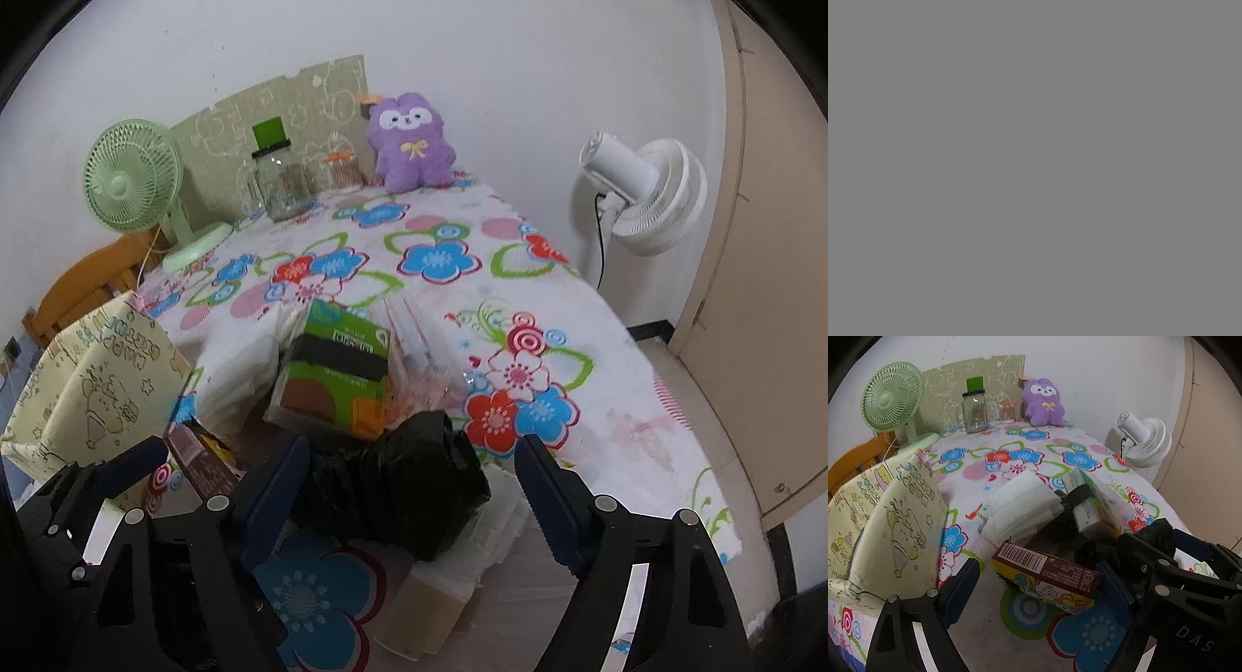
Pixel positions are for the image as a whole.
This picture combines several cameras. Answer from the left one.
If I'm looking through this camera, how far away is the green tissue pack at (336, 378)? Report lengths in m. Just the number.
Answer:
0.149
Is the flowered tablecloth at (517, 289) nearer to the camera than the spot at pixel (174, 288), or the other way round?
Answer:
flowered tablecloth at (517, 289)
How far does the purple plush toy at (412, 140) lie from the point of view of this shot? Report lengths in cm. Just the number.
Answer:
43.8
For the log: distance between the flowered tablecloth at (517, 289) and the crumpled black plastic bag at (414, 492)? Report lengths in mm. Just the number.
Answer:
199
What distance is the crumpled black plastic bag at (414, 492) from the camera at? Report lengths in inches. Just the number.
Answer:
4.0
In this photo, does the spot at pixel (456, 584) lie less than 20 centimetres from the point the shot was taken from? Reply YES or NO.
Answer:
YES
